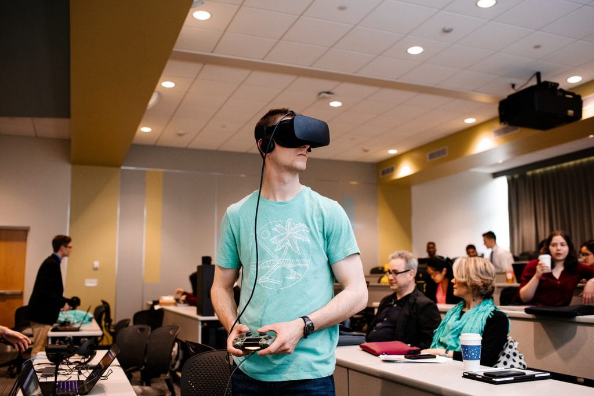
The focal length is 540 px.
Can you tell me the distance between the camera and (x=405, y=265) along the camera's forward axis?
3799 mm

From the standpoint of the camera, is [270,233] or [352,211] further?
[352,211]

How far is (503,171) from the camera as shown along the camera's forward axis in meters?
13.0

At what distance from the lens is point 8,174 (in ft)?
29.3

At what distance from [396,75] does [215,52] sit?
2.26 m

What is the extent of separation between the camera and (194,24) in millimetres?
5254

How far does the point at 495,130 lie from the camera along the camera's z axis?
27.9ft

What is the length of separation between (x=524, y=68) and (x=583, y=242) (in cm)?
617

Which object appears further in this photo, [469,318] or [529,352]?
[529,352]

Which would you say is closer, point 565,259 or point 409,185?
point 565,259

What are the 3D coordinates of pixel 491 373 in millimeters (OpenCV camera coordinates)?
(751, 679, 2086)

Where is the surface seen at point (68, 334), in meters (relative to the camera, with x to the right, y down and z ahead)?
(-2.15, 1.28, 5.07)

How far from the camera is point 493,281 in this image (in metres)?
3.00

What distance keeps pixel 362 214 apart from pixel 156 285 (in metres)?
4.47

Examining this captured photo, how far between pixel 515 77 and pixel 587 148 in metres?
5.35

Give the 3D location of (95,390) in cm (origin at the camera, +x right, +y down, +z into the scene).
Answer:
(-91, 87, 244)

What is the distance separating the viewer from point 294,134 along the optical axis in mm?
1464

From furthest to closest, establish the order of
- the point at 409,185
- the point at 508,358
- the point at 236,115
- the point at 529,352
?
the point at 409,185 → the point at 236,115 → the point at 529,352 → the point at 508,358

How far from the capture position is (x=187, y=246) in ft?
32.8

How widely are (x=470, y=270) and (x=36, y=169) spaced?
816cm

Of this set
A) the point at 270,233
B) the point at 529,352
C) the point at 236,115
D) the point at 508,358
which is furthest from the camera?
the point at 236,115

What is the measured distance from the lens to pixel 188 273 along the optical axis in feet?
32.6

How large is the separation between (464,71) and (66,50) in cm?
451
